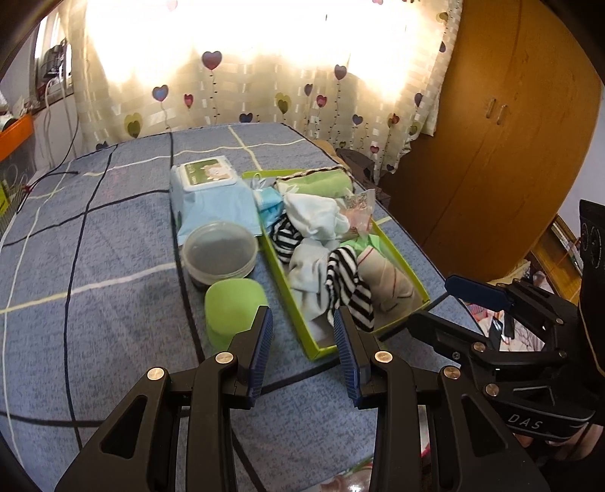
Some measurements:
> how wide would u say the white cloth @ x=318, y=219 is
Roughly is fine.
48 mm.
> how long is the thing, the white cloth @ x=318, y=219
Roughly is fine.
75 mm.
> Estimate how far the lime-green tray @ x=314, y=351 lies from the white cloth @ x=318, y=219 in the physical scene. Roughly is fine.
131 mm.
